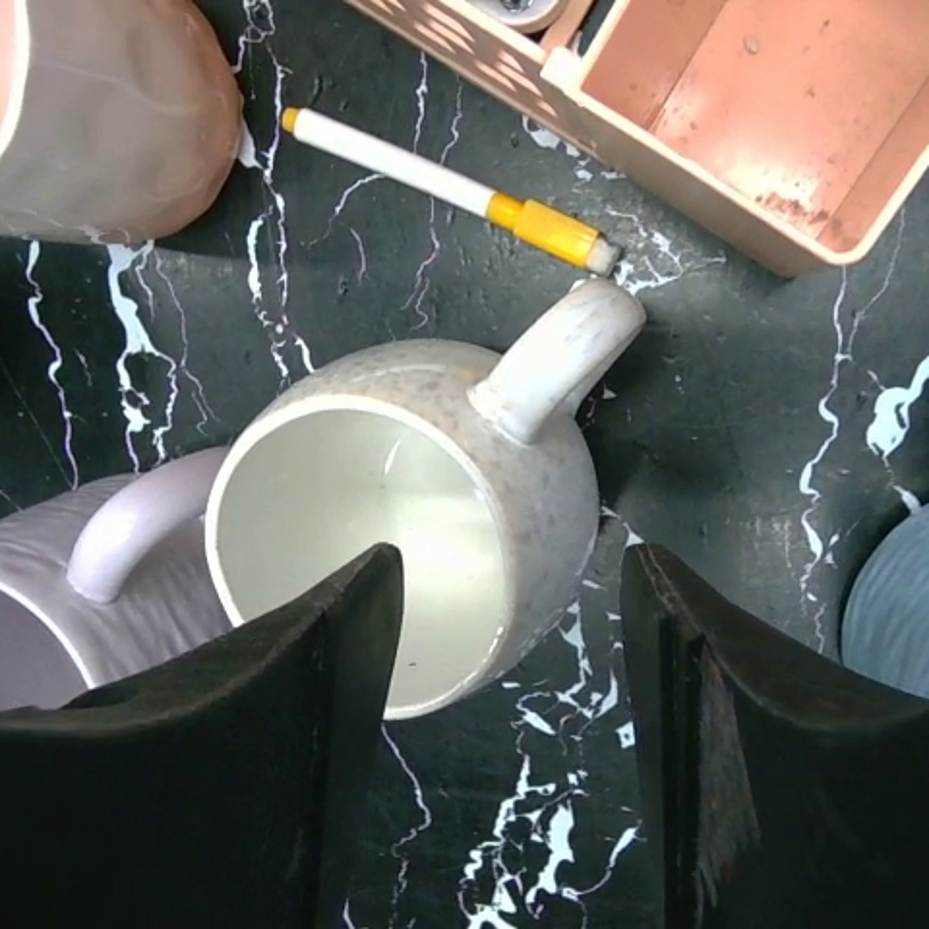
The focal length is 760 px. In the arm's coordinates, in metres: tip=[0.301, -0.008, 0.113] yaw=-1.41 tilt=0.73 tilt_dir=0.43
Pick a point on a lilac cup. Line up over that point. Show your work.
Lilac cup: at (49, 600)
Where the gripper would land: (534, 532)
Error right in the picture ≈ -0.131 m
Error up in the picture ≈ -0.025 m
Picture right, in the arm's axes = (cos(yaw), sin(yaw)) = (cos(-1.41), sin(-1.41)) = (0.160, -0.987)
Picture up, in the arm's axes = (-sin(yaw), cos(yaw)) = (0.987, 0.160)
Move = error right × picture right + error up × picture up = -0.131 × (0.160, -0.987) + (-0.025) × (0.987, 0.160) = (-0.046, 0.125) m
Target = tip + move = (0.301, -0.008) + (-0.046, 0.125) = (0.255, 0.117) m
Length of the move = √((-0.046)² + 0.125²) = 0.133 m
Already lined up (within 0.02 m)? 0.133 ≥ 0.02, so no
